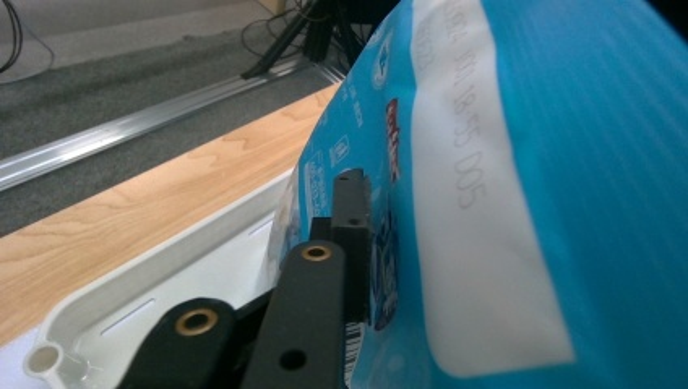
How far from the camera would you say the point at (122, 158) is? 105.3 centimetres
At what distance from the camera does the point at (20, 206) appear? 89.6 centimetres
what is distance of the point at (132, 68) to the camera 127.9 centimetres
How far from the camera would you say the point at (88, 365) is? 21.0 centimetres
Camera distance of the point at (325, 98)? 45.2 centimetres
